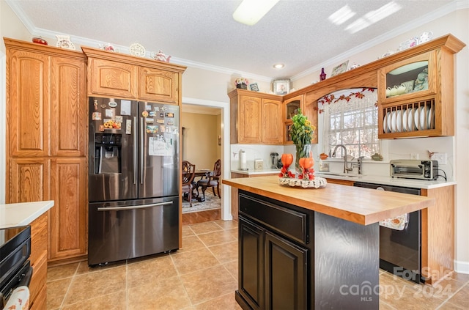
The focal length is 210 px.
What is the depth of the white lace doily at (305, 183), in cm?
143.6
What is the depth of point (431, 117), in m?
2.178
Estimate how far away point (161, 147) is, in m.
2.523
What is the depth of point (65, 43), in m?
2.369
